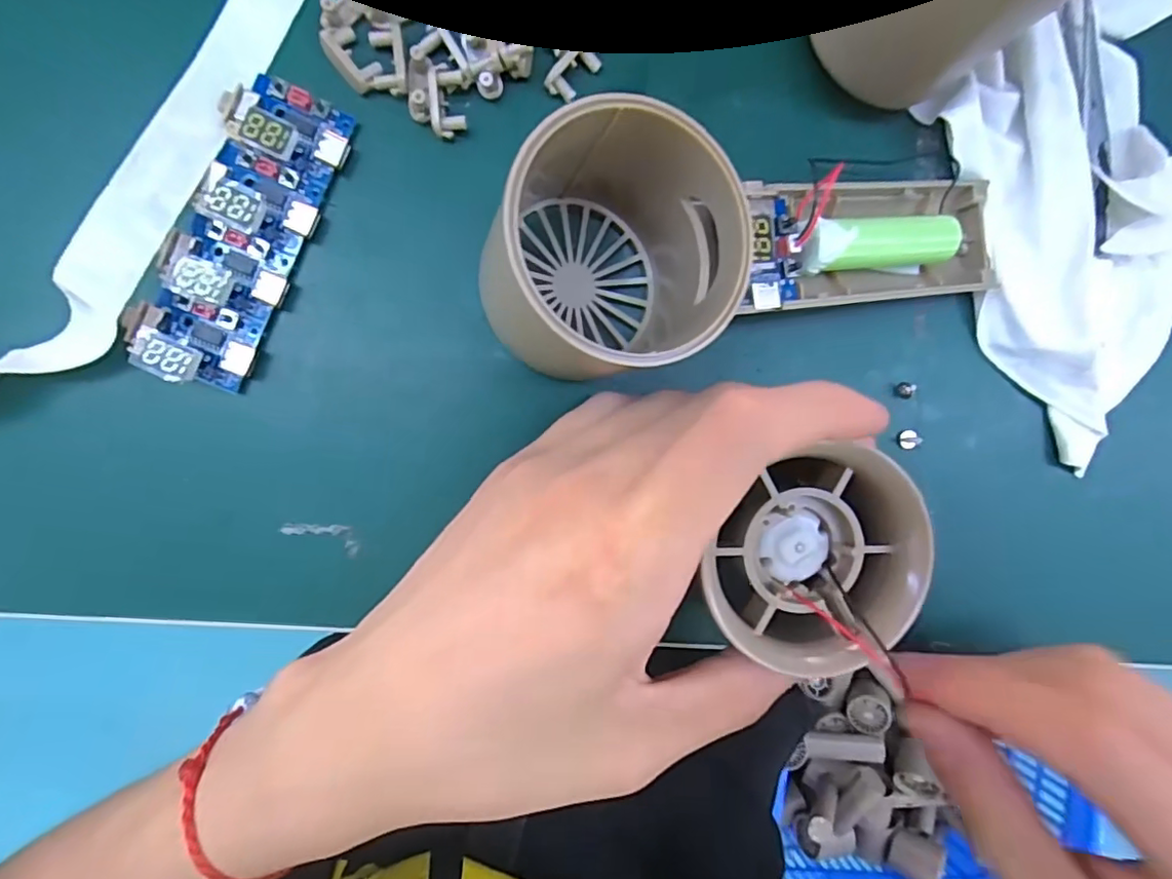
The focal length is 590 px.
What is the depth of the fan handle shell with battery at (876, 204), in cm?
17.6
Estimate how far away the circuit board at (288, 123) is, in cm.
16.5
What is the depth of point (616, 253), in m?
0.128
